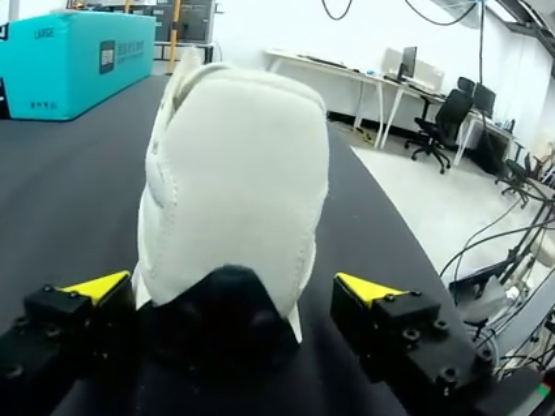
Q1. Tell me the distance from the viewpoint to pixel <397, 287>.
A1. I'd say 186 millimeters.

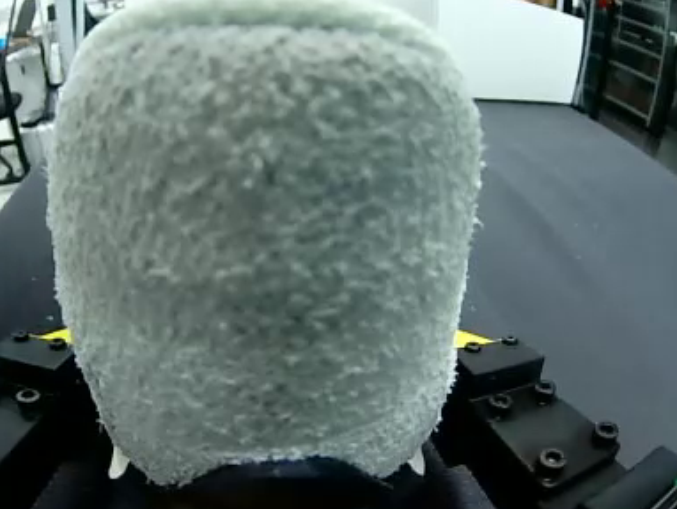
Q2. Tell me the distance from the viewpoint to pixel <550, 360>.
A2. I'd say 139 millimeters.

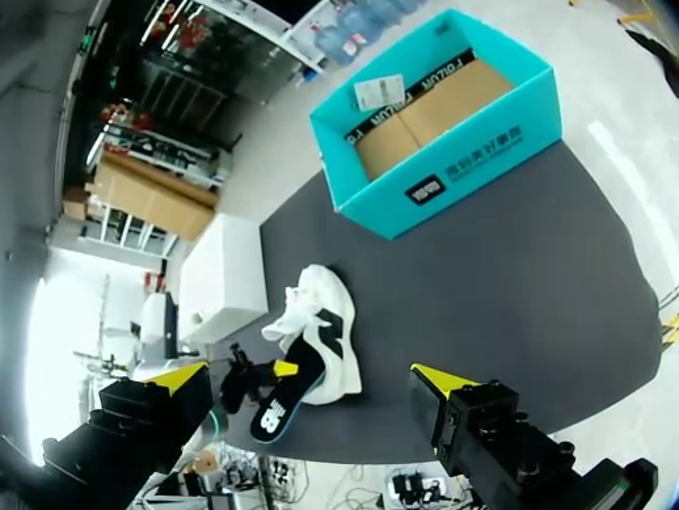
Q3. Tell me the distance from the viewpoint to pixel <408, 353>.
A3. I'd say 446 millimeters.

